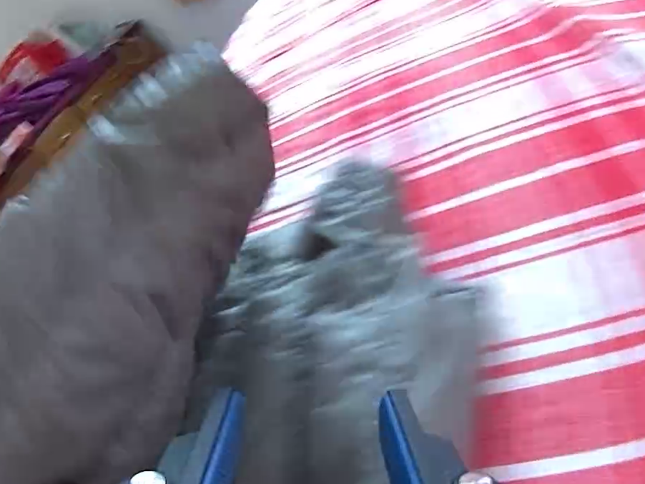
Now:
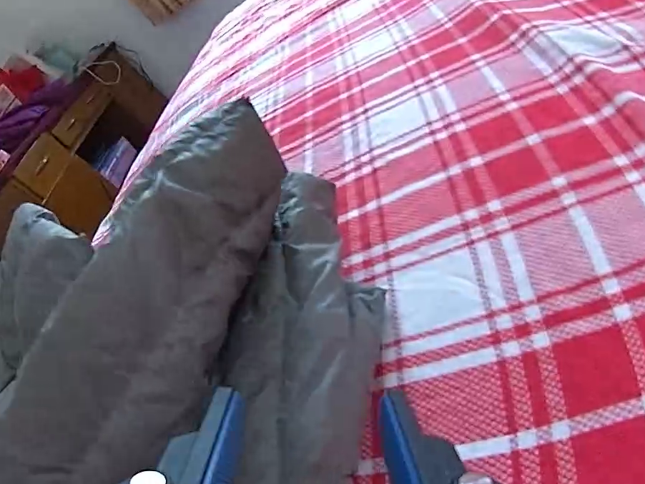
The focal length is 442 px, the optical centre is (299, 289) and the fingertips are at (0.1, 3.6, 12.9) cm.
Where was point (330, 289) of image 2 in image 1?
[416, 286]
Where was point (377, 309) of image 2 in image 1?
[475, 311]
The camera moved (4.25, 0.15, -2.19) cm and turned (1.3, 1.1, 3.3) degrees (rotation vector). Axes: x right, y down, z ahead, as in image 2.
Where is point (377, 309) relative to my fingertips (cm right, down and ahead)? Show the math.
In image 1: (475, 311)
Lens distortion: too large to triangulate
Estimated depth ≈ 22.6 cm
Right of the camera = (x - centre x) · depth / focal length = (377 - 299) · 22.6 / 442 = 4.0 cm
Down from the camera = (y - centre y) · depth / focal length = (309 - 289) · 22.6 / 442 = 1.0 cm
From the fingertips = (right, down, depth) - fingertips = (4.0, 1.0, 22.6) - (0.1, 3.6, 12.9) = (3.9, -2.6, 9.7) cm
Between the fingers? no
